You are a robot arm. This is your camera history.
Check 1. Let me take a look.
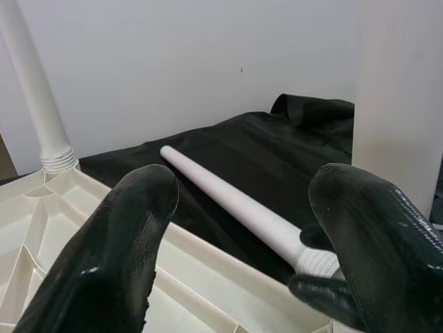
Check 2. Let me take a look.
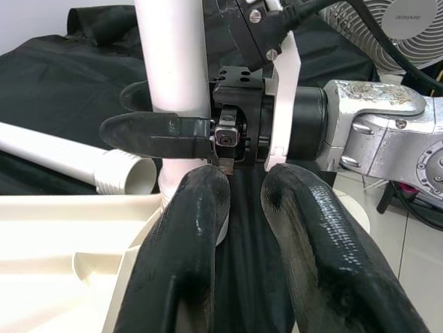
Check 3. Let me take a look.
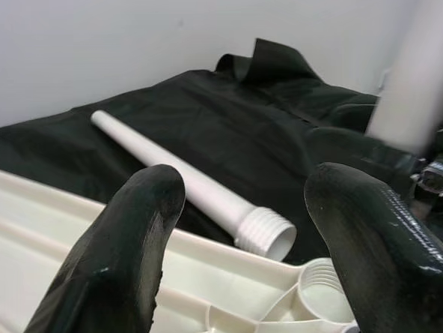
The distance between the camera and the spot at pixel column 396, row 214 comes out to 2.5 inches.
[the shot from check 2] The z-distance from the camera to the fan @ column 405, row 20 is 16.9 inches.
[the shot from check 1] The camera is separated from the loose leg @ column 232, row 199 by 14.7 inches.
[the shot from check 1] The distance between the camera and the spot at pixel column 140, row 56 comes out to 20.6 inches.
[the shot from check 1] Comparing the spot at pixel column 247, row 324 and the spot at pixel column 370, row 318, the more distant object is the spot at pixel column 247, row 324.
